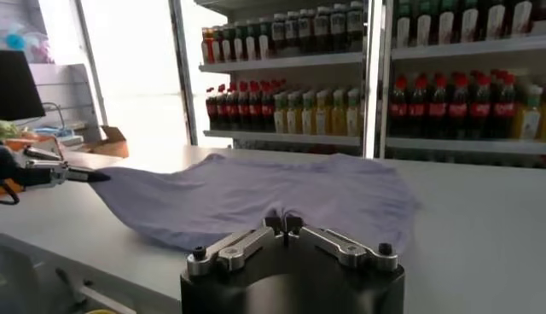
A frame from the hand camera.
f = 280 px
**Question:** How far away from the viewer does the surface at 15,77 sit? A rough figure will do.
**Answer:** Approximately 1.4 m

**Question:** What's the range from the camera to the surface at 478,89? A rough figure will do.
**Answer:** Approximately 1.0 m

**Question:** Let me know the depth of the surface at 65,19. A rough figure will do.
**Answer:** Approximately 2.9 m

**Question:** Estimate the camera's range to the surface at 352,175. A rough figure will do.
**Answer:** Approximately 0.7 m

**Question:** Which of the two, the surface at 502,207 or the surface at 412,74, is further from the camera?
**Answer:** The surface at 412,74

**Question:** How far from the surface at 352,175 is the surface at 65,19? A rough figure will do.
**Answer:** Approximately 3.5 m

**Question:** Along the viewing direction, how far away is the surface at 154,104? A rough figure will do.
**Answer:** Approximately 2.7 m

